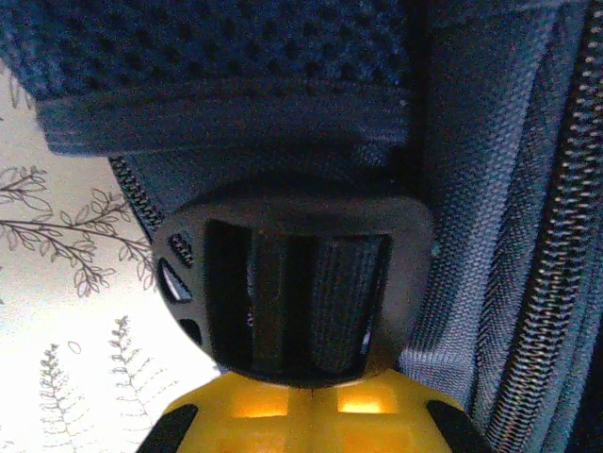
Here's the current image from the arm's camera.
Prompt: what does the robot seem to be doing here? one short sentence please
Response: it seems to be gripping or reaching for a strap buckle on a dark blue bag.

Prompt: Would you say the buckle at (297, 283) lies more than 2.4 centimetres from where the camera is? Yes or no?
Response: yes

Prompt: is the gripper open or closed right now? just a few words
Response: looks closed or nearly closed

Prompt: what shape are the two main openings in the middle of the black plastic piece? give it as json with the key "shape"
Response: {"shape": "rectangular"}

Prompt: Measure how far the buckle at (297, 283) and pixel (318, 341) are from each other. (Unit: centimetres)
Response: 1.2

